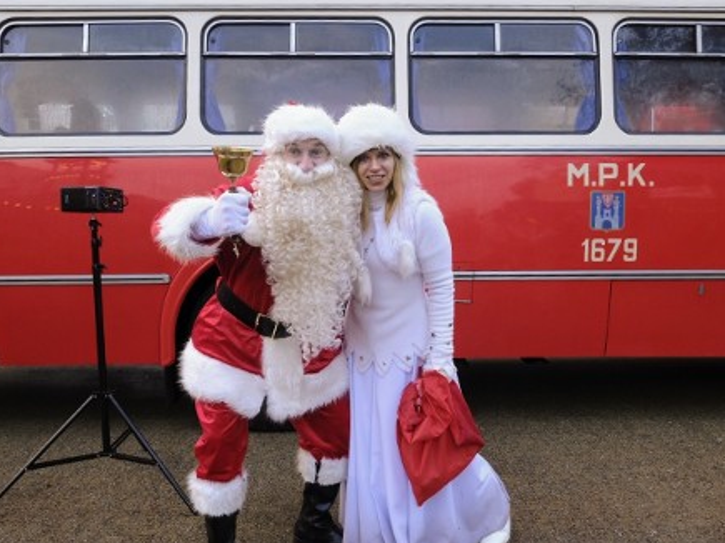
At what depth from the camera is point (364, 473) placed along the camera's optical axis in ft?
9.50

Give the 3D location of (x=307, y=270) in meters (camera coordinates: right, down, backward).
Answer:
(-0.20, 0.00, -2.67)

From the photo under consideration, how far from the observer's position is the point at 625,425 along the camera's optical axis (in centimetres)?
470

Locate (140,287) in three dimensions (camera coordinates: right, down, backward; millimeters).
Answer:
(-1334, 96, -4494)

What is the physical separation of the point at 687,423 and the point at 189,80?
377 cm

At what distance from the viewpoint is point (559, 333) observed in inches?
183

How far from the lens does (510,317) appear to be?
15.1ft

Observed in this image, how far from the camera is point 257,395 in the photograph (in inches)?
107

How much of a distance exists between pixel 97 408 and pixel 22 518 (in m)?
1.81

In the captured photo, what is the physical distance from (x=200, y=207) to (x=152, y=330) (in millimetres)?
2148

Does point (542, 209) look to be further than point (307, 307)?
Yes

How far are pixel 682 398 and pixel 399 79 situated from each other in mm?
2997

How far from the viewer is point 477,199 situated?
4.54 meters

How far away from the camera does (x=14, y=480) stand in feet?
11.0

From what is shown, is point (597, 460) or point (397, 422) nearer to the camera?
point (397, 422)

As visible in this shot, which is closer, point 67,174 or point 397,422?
point 397,422

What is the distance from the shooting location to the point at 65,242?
4.42 m

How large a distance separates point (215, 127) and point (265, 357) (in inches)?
86.3

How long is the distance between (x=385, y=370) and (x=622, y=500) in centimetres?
153

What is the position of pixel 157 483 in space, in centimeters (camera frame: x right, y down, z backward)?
(-106, 110, -384)

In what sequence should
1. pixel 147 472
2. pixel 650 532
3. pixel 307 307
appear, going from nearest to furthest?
1. pixel 307 307
2. pixel 650 532
3. pixel 147 472

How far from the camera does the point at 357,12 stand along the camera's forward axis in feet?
14.9

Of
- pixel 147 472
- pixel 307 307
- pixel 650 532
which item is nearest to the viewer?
pixel 307 307
